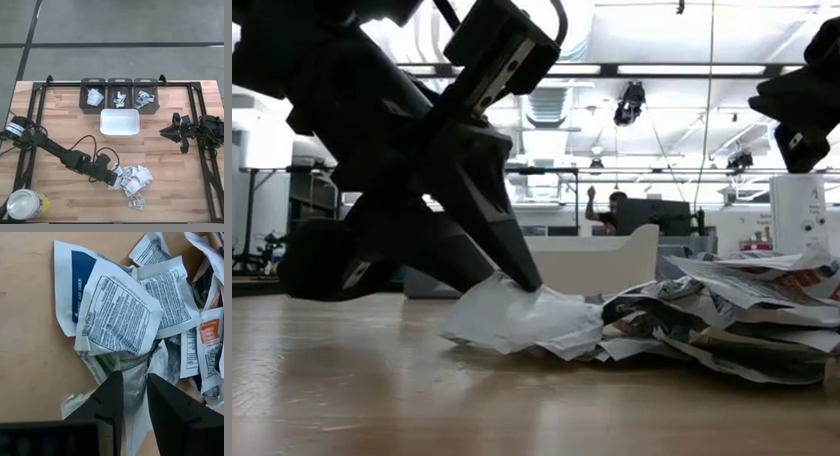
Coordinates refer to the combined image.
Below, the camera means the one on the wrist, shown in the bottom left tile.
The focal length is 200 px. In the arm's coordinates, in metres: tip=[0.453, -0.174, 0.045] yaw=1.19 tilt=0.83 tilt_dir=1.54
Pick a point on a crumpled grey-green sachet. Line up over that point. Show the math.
Crumpled grey-green sachet: at (133, 381)
Where the gripper would land: (136, 380)
Offset right in the image ≈ -0.002 m
Offset up in the image ≈ -0.001 m
Image right, in the arm's axes = (cos(yaw), sin(yaw)) = (cos(1.19), sin(1.19)) = (0.372, 0.928)
Image up, in the arm's axes = (-sin(yaw), cos(yaw)) = (-0.928, 0.372)
Move = offset right × image right + offset up × image up = -0.002 × (0.372, 0.928) + (-0.001) × (-0.928, 0.372) = (0.000, -0.002) m
Goal = tip + move = (0.453, -0.174) + (0.000, -0.002) = (0.453, -0.176) m
Length of the move = √(0.000² + (-0.002)²) = 0.002 m
Lined up before the move (within 0.02 m)? 0.002 < 0.02, so yes
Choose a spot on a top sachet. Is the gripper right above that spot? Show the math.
Top sachet: at (117, 316)
Where the gripper would land: (136, 380)
Offset right in the image ≈ -0.012 m
Offset up in the image ≈ 0.034 m
Image right, in the arm's axes = (cos(yaw), sin(yaw)) = (cos(1.19), sin(1.19)) = (0.372, 0.928)
Image up, in the arm's axes = (-sin(yaw), cos(yaw)) = (-0.928, 0.372)
Move = offset right × image right + offset up × image up = -0.012 × (0.372, 0.928) + 0.034 × (-0.928, 0.372) = (-0.036, 0.002) m
Goal = tip + move = (0.453, -0.174) + (-0.036, 0.002) = (0.417, -0.172) m
Length of the move = √((-0.036)² + 0.002²) = 0.036 m
Lined up (within 0.02 m)? 0.036 ≥ 0.02, so no
